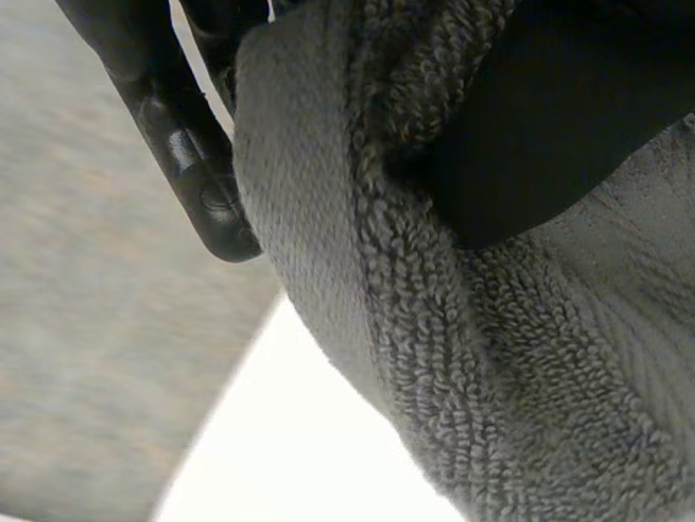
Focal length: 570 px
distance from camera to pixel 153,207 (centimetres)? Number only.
52.4
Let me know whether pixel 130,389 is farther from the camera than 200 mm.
yes
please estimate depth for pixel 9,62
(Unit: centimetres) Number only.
46.5
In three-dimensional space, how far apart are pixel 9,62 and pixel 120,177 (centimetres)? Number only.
11.8
